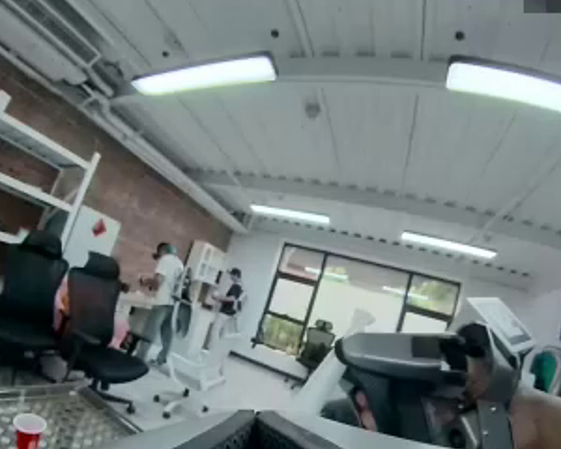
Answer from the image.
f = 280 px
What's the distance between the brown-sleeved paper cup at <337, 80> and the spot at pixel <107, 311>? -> I can't answer that: there isn't a brown-sleeved paper cup in the photo.
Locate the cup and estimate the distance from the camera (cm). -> <27, 436>, 36 centimeters
